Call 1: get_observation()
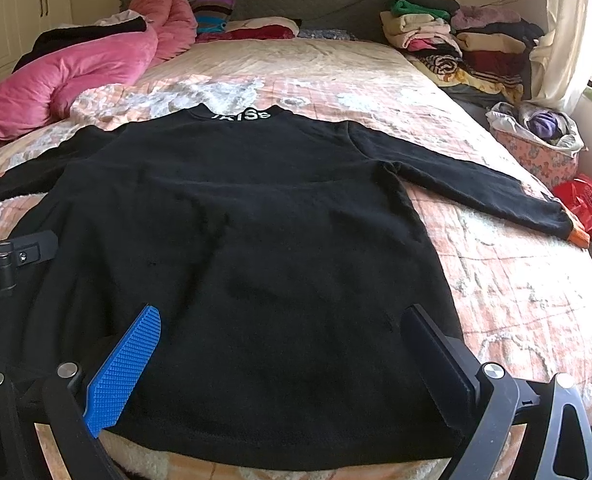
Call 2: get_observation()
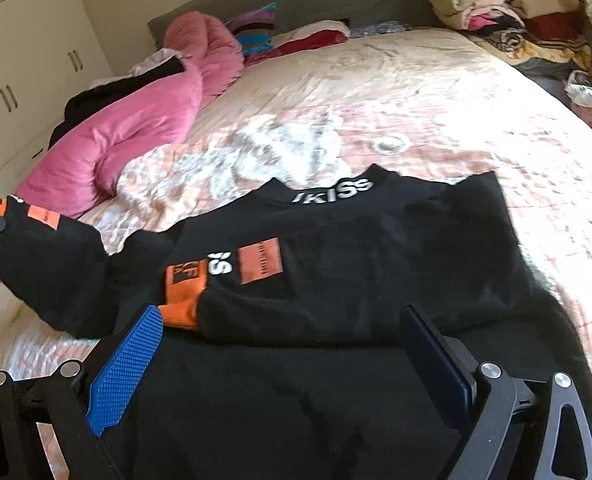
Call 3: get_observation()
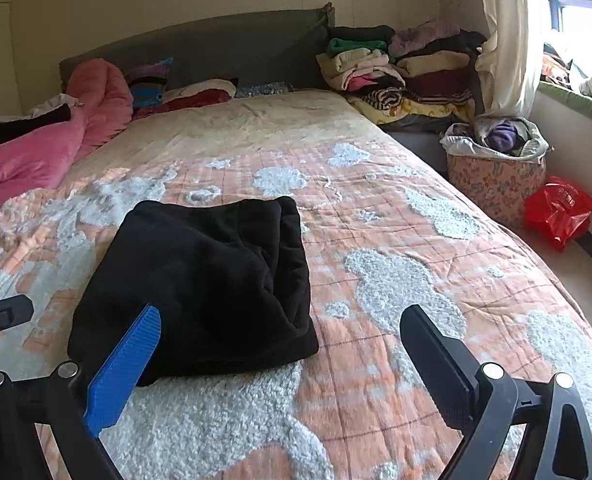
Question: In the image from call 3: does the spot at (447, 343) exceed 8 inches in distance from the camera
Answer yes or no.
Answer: No.

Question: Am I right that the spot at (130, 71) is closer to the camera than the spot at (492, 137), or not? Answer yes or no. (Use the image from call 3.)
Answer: No.

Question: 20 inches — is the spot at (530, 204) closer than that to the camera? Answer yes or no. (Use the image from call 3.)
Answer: No.

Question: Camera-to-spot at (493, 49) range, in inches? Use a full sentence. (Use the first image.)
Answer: The range from the camera to the spot at (493, 49) is 46.0 inches.

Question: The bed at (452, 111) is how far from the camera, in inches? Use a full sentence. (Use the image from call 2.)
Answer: Looking through the camera, the bed at (452, 111) is about 18.1 inches away.

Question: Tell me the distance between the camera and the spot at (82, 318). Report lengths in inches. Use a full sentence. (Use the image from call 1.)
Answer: The camera depth at the spot at (82, 318) is 7.1 inches.

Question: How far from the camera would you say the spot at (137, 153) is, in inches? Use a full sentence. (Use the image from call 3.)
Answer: The camera's distance to the spot at (137, 153) comes out to 31.3 inches.

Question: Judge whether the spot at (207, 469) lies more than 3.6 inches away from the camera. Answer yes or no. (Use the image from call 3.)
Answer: Yes.

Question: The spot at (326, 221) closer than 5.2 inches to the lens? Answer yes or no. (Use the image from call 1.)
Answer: No.

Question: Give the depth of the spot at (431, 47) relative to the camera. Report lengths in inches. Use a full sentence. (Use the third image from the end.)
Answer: From where the picture was taken, the spot at (431, 47) is about 49.9 inches away.

